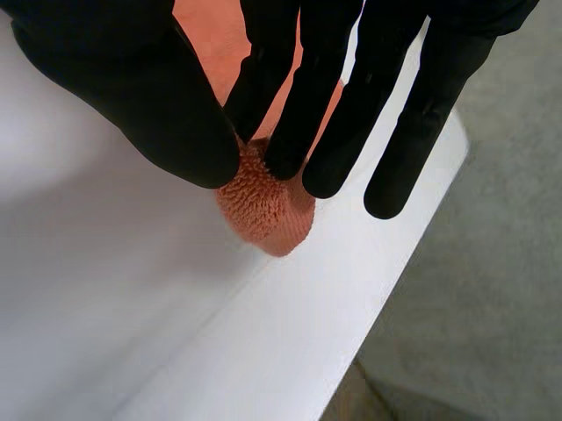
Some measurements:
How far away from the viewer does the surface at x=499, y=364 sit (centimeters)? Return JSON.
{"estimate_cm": 91.1}
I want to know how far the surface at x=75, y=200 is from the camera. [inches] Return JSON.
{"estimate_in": 7.8}
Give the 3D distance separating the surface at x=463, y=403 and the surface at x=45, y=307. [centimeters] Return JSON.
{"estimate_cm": 126.7}
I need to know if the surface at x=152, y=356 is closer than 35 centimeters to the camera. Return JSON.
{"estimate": true}
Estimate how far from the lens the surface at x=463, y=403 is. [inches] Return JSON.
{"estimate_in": 42.2}
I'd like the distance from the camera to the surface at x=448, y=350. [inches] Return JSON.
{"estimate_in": 39.1}
